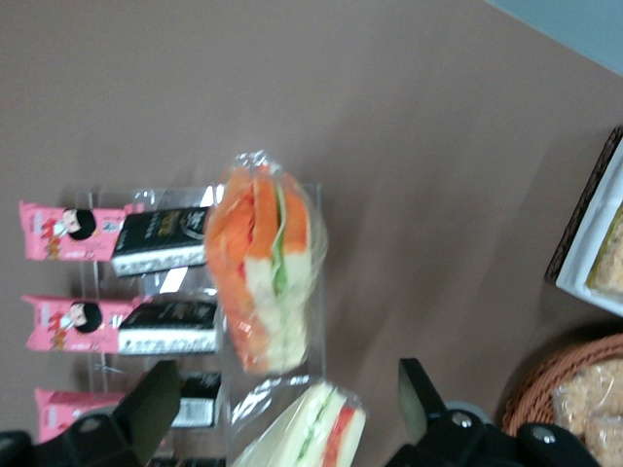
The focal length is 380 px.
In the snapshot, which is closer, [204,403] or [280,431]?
[280,431]

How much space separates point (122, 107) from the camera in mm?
401

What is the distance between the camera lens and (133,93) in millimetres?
400

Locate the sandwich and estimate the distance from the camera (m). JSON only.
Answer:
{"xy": [314, 429], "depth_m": 0.262}

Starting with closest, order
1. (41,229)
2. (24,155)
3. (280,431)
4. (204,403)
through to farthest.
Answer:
(280,431) → (204,403) → (41,229) → (24,155)

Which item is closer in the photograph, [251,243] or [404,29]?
[251,243]

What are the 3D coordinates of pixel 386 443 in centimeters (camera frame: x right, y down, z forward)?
(8.7, 25.6, 45.6)

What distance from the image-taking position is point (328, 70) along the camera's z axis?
410 mm

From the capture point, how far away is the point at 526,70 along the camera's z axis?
0.424m

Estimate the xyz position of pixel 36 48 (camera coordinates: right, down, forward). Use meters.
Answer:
(-0.293, -0.195, 0.390)

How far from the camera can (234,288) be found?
0.622 feet

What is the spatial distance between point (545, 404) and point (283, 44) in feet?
1.661

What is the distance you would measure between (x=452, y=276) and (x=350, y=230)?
133mm

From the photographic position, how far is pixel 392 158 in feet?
1.390

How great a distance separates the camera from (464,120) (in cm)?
42.5

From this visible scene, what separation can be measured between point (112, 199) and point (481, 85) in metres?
0.431

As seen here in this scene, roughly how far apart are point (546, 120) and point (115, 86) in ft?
1.587

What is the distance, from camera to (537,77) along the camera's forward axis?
1.395 ft
